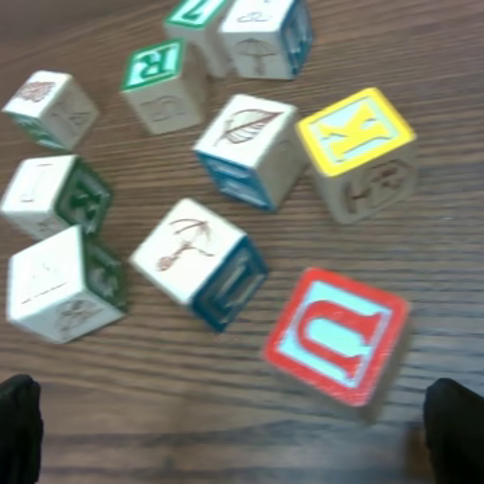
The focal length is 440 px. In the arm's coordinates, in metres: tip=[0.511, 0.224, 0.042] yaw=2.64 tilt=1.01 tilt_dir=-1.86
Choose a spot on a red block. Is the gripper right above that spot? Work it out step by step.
Red block: pixel (335, 344)
Where the gripper would land: (292, 429)
Error right in the picture ≈ 0.019 m
Error up in the picture ≈ 0.015 m
Picture right, in the arm's axes = (cos(yaw), sin(yaw)) = (cos(2.64), sin(2.64)) = (-0.877, 0.481)
Picture up, in the arm's axes = (-sin(yaw), cos(yaw)) = (-0.481, -0.877)
Move = error right * picture right + error up * picture up = 0.019 * (-0.877, 0.481) + 0.015 * (-0.481, -0.877) = (-0.024, -0.004) m
Goal = tip + move = (0.511, 0.224) + (-0.024, -0.004) = (0.487, 0.220) m
Length of the move = sqrt((-0.024)^2 + (-0.004)^2) = 0.024 m
Lined up (within 0.02 m)? 0.024 >= 0.02, so no
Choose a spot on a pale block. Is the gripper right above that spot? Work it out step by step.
Pale block: pixel (66, 297)
Where the gripper would land: (292, 429)
Error right in the picture ≈ -0.071 m
Error up in the picture ≈ 0.041 m
Picture right, in the arm's axes = (cos(yaw), sin(yaw)) = (cos(2.64), sin(2.64)) = (-0.877, 0.481)
Picture up, in the arm's axes = (-sin(yaw), cos(yaw)) = (-0.481, -0.877)
Move = error right * picture right + error up * picture up = -0.071 * (-0.877, 0.481) + 0.041 * (-0.481, -0.877) = (0.043, -0.070) m
Goal = tip + move = (0.511, 0.224) + (0.043, -0.070) = (0.554, 0.154) m
Length of the move = sqrt(0.043^2 + (-0.070)^2) = 0.082 m
Lined up (within 0.02 m)? 0.082 >= 0.02, so no
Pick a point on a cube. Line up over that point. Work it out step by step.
Cube: pixel (198, 257)
Where the gripper would land: (292, 429)
Error right in the picture ≈ -0.021 m
Error up in the picture ≈ 0.048 m
Picture right, in the arm's axes = (cos(yaw), sin(yaw)) = (cos(2.64), sin(2.64)) = (-0.877, 0.481)
Picture up, in the arm's axes = (-sin(yaw), cos(yaw)) = (-0.481, -0.877)
Move = error right * picture right + error up * picture up = -0.021 * (-0.877, 0.481) + 0.048 * (-0.481, -0.877) = (-0.005, -0.052) m
Goal = tip + move = (0.511, 0.224) + (-0.005, -0.052) = (0.506, 0.172) m
Length of the move = sqrt((-0.005)^2 + (-0.052)^2) = 0.052 m
Lined up already (within 0.02 m)? 0.052 >= 0.02, so no
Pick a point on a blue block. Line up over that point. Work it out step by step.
Blue block: pixel (237, 280)
Where the gripper would land: (292, 429)
Error right in the picture ≈ -0.013 m
Error up in the picture ≈ 0.045 m
Picture right, in the arm's axes = (cos(yaw), sin(yaw)) = (cos(2.64), sin(2.64)) = (-0.877, 0.481)
Picture up, in the arm's axes = (-sin(yaw), cos(yaw)) = (-0.481, -0.877)
Move = error right * picture right + error up * picture up = -0.013 * (-0.877, 0.481) + 0.045 * (-0.481, -0.877) = (-0.010, -0.046) m
Goal = tip + move = (0.511, 0.224) + (-0.010, -0.046) = (0.501, 0.178) m
Length of the move = sqrt((-0.010)^2 + (-0.046)^2) = 0.047 m
Lined up already (within 0.02 m)? 0.047 >= 0.02, so no
